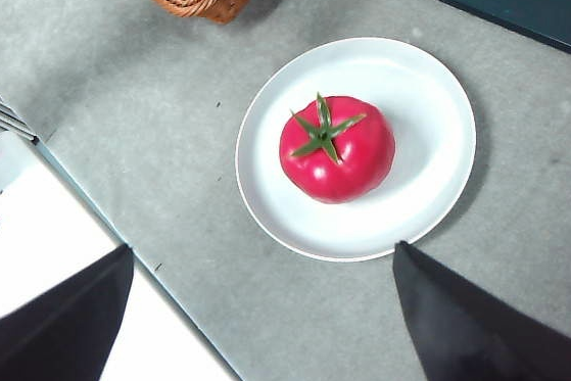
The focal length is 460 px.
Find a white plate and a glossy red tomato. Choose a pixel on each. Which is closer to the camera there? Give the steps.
White plate: pixel (424, 104), depth ≈ 35.6 cm
Glossy red tomato: pixel (338, 147), depth ≈ 30.6 cm
Comparison: 30.6 < 35.6
Closer: glossy red tomato
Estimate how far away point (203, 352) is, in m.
0.353
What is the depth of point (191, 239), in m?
0.396
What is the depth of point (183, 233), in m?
0.402
